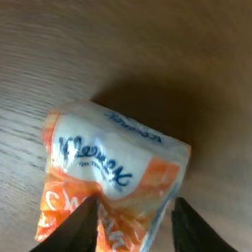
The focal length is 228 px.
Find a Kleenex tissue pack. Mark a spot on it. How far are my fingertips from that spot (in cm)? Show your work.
Where the fingertips would meet: at (134, 208), depth ≈ 9.5 cm
Kleenex tissue pack: at (112, 171), depth ≈ 7.8 cm
Ahead = object depth - fingertip depth = 7.8 - 9.5 = -1.7 cm
Right of the fingertips ≈ -0.7 cm
Down from the fingertips ≈ -1.9 cm
Distance = √(ahead² + right² + down²) = √((-1.7)² + (-0.7)² + (-1.9)²) = 2.6 cm
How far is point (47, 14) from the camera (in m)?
0.098
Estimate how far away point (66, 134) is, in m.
0.083
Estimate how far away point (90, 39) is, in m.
0.096
